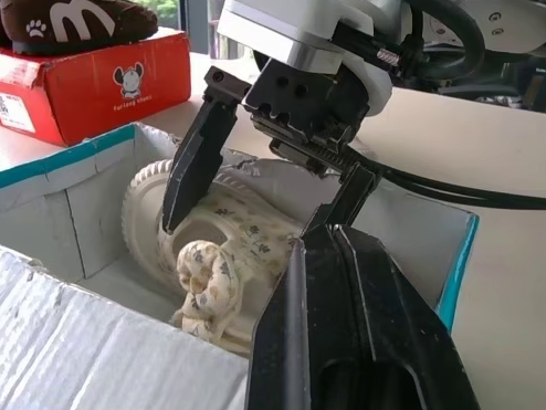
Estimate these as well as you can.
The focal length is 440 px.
Prompt: Estimate the depth separation of the spot at pixel (409, 24) relative to the spot at pixel (334, 12).
Response: Approx. 4.9 cm.

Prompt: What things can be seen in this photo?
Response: Robot gripper, open box, cream patterned footwear, red box, brown item, table

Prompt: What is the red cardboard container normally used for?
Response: Packaging or storing products

Prompt: Could you tell me how far apart the spot at pixel (334, 12) and the cream cloth shoe at (233, 254) really are?
Response: Approx. 10.6 cm.

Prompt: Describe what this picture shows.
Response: A black robot gripper reaches over an open white box with teal edges that holds cream footwear with a small printed pattern, while a red box with a brown item on top sits behind it on a table.

